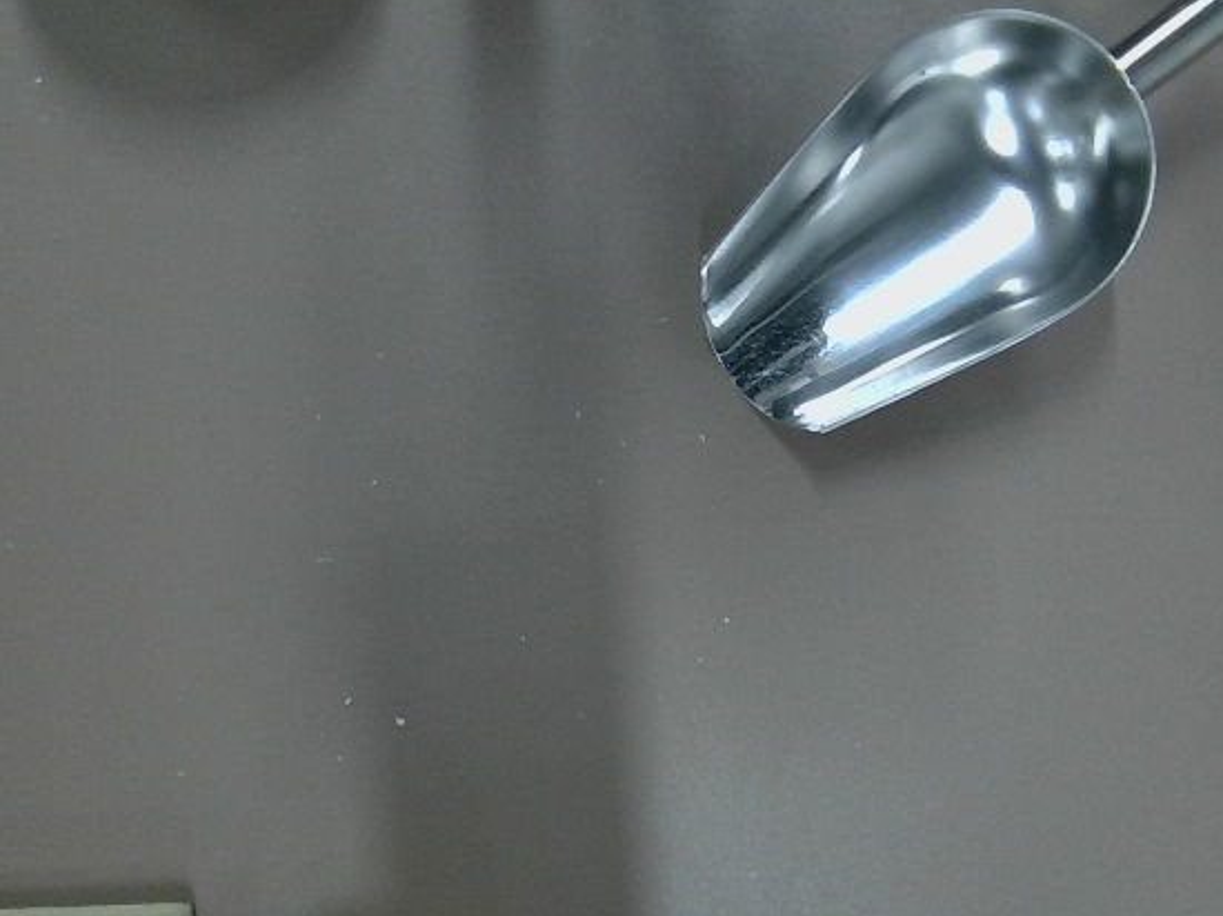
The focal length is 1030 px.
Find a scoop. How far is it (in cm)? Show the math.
Pixel: (935, 223)
Opposite edges: (904, 48), (1122, 266)
Span in pixels = sqrt((1122 - 904)^2 + (266 - 48)^2) = 308 px
True span ≈ 9.6 cm
Distance = focal length * true span / span in pixels = 1030 * 9.6 / 308 = 32.1 cm
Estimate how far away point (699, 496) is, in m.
0.353
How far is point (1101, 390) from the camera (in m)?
0.349
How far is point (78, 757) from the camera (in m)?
0.359
